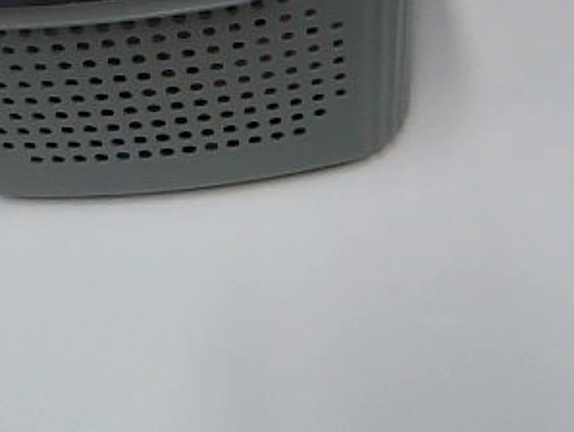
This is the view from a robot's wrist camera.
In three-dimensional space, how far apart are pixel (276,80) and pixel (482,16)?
about 0.173 m
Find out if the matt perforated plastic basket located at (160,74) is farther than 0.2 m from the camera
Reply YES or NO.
YES
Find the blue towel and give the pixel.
blue towel not visible
